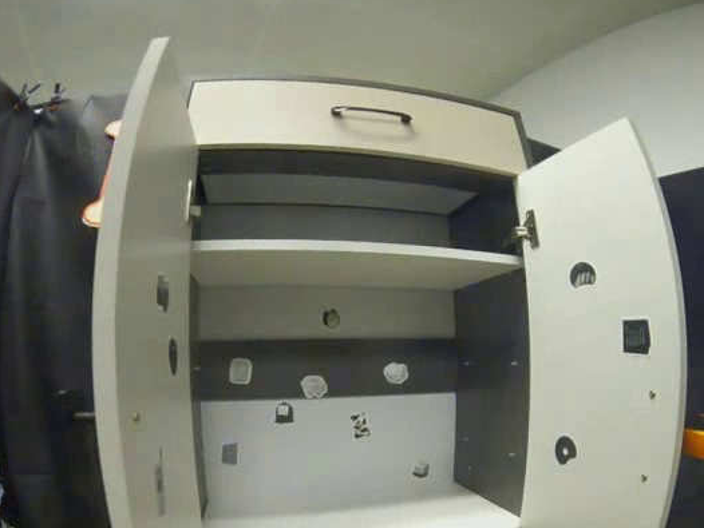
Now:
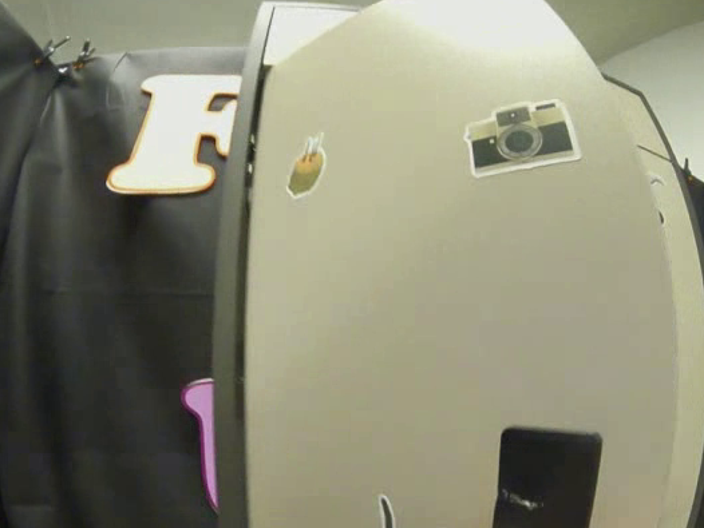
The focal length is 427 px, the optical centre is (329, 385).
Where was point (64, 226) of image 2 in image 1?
[51, 251]
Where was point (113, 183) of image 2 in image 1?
[87, 218]
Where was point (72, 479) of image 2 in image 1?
[65, 453]
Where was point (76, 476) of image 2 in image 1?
[68, 451]
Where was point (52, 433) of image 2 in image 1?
[49, 417]
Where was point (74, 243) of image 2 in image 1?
[59, 267]
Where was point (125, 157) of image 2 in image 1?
[95, 195]
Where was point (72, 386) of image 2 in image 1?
[63, 380]
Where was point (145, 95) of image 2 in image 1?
[109, 139]
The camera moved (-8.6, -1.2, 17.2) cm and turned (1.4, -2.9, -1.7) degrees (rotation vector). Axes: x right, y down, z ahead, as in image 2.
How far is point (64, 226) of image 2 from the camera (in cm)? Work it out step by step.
Match in image 1: (51, 251)
Lens distortion: too large to triangulate
Depth ≈ 53.0 cm
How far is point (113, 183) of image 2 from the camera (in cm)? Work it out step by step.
Match in image 1: (87, 218)
Lens distortion: too large to triangulate
Depth ≈ 51.8 cm
